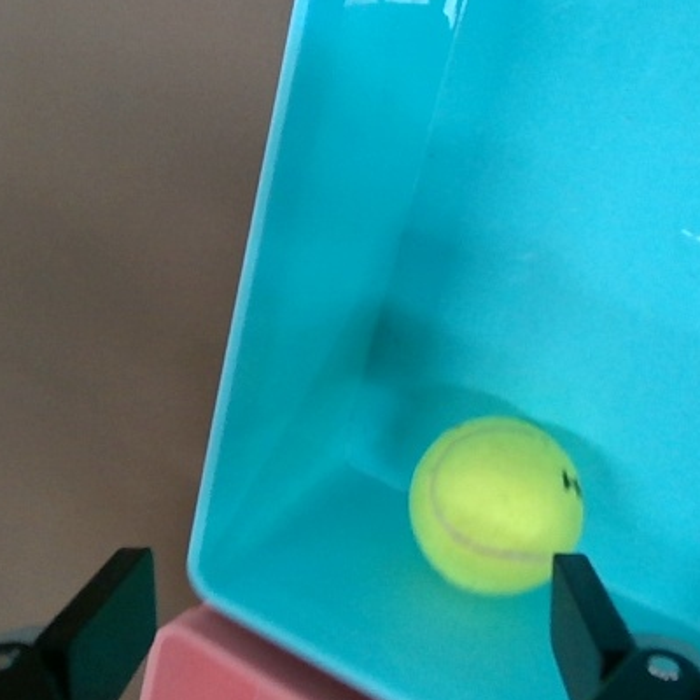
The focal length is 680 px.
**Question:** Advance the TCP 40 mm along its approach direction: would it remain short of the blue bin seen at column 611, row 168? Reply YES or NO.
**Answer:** YES

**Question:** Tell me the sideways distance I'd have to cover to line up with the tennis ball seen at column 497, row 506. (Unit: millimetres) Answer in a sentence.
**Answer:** The horizontal offset in the image from the tool tip to the tennis ball seen at column 497, row 506 is 43 mm right.

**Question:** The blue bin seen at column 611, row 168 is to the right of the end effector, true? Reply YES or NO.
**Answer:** YES

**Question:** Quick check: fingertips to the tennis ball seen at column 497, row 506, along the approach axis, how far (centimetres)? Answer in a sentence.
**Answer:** In the gripper's forward direction, the gap from the tips to the tennis ball seen at column 497, row 506 measures 5.9 cm.

